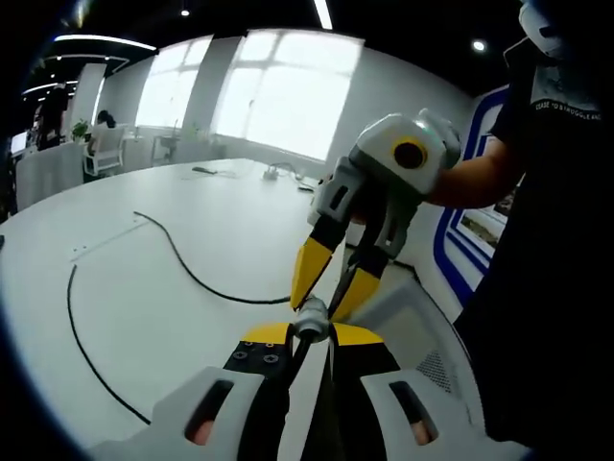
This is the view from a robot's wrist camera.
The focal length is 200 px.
Prompt: Which is closer to the camera if you compare the spot at (208, 85) and the spot at (184, 209)?
Response: spot at (184, 209)

Prompt: Of the spot at (272, 193) and the spot at (209, 255), is the latter farther from the camera? Return a boolean.
Response: false

Prompt: does the spot at (260, 258) sit closer to the lens than the spot at (219, 155) does
Return a boolean.
Response: true

Prompt: Does the spot at (444, 209) fall at a range of less than 50 in from the camera? Return a boolean.
Response: false

